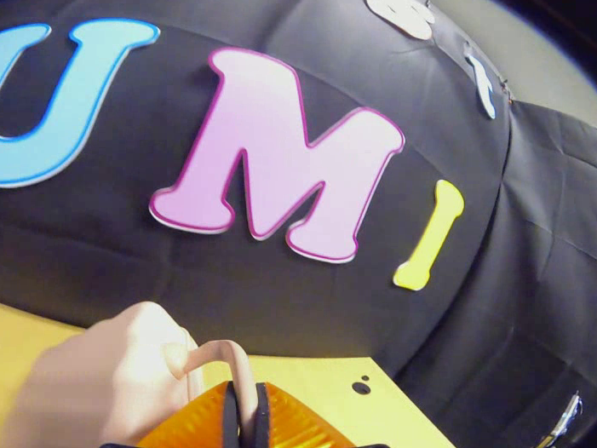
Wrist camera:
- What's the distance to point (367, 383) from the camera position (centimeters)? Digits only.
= 60.7
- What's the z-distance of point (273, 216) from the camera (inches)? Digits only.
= 16.4
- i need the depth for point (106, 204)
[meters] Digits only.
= 0.307
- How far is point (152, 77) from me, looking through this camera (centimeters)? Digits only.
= 27.8
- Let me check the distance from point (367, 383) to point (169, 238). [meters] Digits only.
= 0.643
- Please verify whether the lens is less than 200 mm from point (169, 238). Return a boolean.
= False
